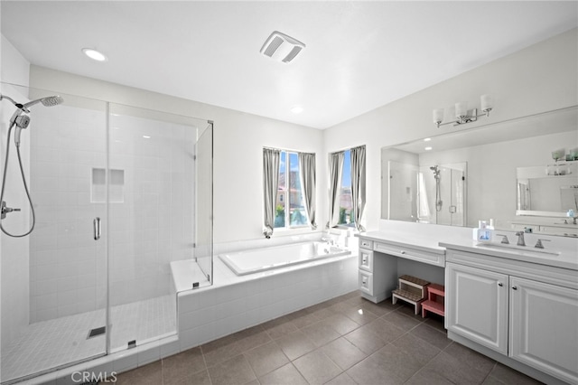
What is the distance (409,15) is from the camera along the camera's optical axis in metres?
1.57

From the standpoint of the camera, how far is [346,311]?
8.16ft

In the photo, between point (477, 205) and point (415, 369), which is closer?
point (415, 369)

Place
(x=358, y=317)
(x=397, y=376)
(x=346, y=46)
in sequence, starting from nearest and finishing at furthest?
(x=397, y=376), (x=346, y=46), (x=358, y=317)

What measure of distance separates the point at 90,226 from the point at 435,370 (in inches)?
118

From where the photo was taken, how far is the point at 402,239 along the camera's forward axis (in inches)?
98.7

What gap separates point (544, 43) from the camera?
182 centimetres

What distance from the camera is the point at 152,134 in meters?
2.36

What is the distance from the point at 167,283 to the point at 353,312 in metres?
2.02

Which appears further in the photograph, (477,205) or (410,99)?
(410,99)

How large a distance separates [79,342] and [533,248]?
362cm

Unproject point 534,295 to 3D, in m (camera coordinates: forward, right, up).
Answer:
(1.50, 1.68, -0.70)

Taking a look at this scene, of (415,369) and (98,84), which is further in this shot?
(98,84)

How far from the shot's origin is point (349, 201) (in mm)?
3877

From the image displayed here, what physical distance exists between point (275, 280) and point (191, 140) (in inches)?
73.4

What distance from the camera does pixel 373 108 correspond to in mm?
3238

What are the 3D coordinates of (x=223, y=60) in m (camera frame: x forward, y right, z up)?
(2.08, -0.62, 1.26)

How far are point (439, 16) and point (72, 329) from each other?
12.3 ft

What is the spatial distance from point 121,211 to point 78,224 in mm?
309

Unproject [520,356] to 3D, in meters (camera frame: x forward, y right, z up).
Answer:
(1.55, 1.64, -1.16)

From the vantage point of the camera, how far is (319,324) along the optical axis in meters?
2.24

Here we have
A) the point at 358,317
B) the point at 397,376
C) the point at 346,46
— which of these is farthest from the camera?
the point at 358,317

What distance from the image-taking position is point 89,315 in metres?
1.87
